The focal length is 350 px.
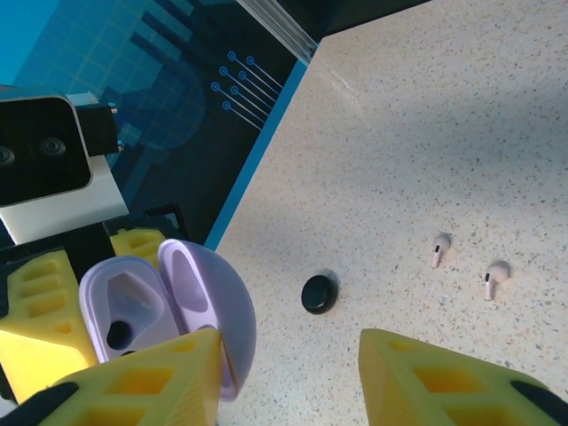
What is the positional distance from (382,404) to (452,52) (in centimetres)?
50.1

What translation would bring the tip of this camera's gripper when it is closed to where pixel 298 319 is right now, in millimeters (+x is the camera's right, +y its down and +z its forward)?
(16, 100, 364)

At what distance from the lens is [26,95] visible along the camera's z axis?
5.32 inches

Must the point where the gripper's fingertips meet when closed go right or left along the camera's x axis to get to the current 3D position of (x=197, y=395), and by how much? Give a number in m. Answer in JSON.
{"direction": "left", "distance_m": 0.019}

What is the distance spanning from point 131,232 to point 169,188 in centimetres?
57.9

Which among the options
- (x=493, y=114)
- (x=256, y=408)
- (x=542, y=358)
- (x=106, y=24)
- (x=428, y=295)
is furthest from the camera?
(x=106, y=24)

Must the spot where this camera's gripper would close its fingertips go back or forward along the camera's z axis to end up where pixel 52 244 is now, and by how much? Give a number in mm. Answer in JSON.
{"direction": "forward", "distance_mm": 60}

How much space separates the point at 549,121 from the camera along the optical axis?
0.328 meters

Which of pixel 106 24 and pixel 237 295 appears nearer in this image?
pixel 237 295

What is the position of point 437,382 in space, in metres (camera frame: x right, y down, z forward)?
(0.031, 0.034, 0.071)

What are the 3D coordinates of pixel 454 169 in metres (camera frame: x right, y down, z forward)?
(0.187, -0.051, 0.381)

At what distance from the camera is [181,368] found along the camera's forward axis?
0.069 meters

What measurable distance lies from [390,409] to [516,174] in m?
0.340

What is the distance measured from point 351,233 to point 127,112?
468 millimetres

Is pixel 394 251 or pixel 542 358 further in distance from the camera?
pixel 394 251

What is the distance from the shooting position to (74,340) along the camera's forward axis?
0.096 m

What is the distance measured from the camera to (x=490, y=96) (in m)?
0.386

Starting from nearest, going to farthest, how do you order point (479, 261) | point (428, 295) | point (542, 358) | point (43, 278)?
point (43, 278) → point (542, 358) → point (479, 261) → point (428, 295)

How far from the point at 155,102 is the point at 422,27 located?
0.477 meters

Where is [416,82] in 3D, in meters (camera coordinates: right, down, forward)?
(0.182, -0.185, 0.479)

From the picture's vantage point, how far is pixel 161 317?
0.105m

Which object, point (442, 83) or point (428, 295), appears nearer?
point (428, 295)

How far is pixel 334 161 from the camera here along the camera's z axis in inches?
21.15

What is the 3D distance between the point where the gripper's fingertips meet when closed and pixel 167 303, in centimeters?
4.0

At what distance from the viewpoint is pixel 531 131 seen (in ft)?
1.105

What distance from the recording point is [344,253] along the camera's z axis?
0.446 m

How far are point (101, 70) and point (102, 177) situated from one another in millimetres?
533
